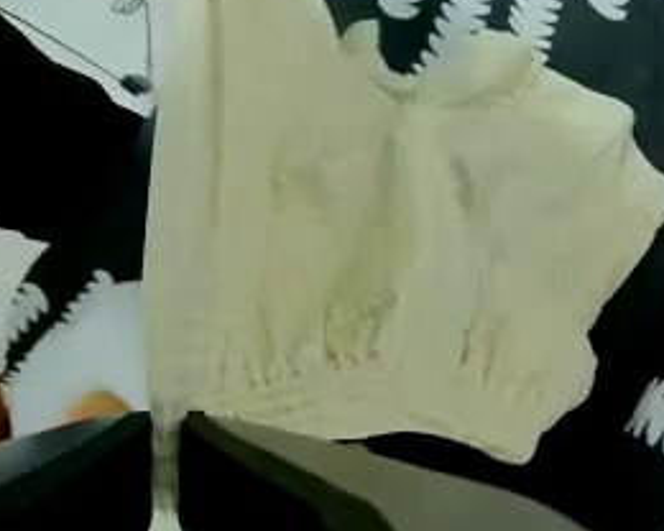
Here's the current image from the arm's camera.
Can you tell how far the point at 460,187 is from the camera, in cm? Around 31.3 centimeters.
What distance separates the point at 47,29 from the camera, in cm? 100.4 centimeters or so.
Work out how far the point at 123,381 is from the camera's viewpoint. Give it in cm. That's 27.7 centimeters.
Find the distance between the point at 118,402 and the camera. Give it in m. It's roughly 0.270 meters from the lens.
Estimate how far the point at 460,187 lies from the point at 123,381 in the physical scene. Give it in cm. It comes to 30.7 centimeters.
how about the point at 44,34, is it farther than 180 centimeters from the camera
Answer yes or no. No
